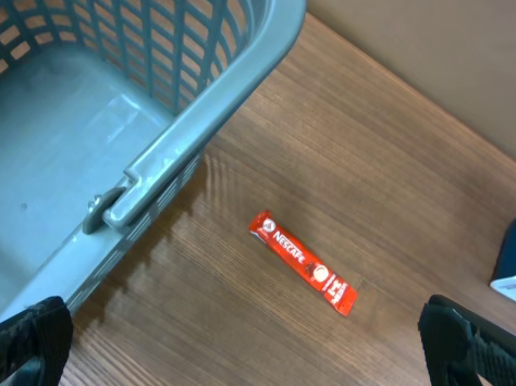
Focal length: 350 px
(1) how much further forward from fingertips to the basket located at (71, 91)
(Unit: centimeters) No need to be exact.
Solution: 34
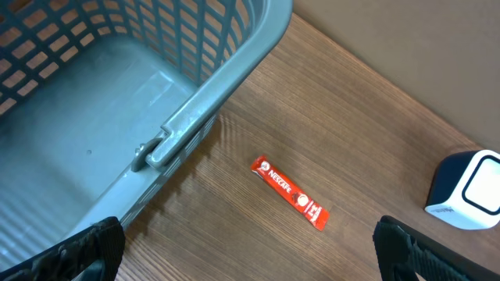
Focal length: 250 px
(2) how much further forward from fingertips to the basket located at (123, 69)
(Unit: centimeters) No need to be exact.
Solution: 35
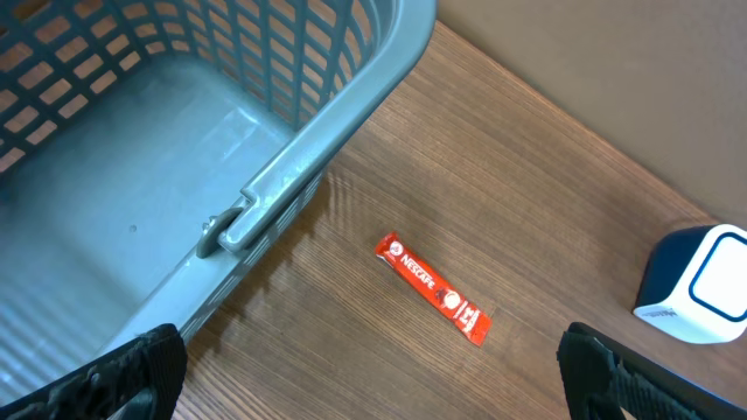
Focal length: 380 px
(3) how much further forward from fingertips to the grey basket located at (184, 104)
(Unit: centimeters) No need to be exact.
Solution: 34
